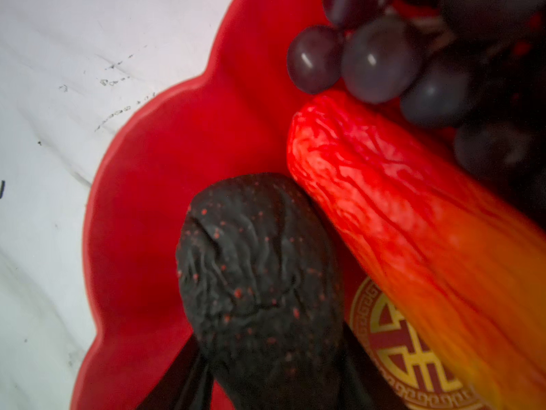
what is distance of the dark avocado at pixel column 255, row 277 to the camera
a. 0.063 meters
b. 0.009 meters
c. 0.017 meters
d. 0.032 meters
a
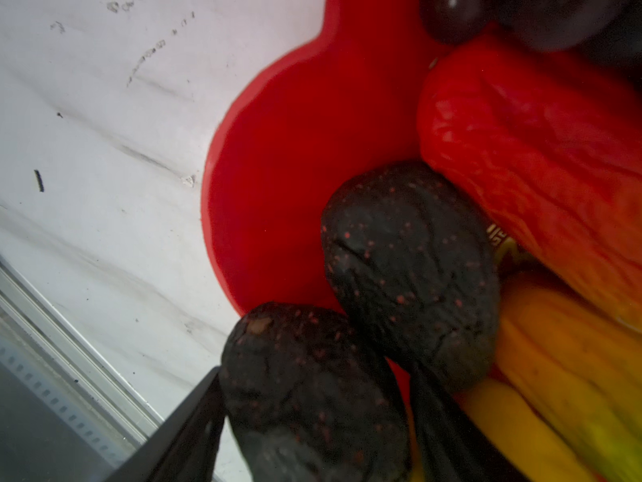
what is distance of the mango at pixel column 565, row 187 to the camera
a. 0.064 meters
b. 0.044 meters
a
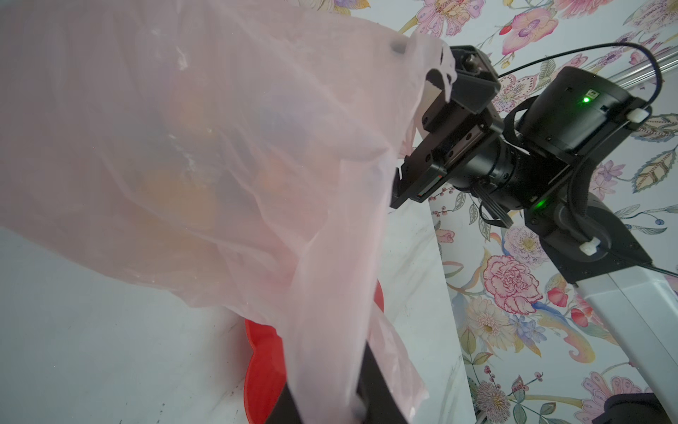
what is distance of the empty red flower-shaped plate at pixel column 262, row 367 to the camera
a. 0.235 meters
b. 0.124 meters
a
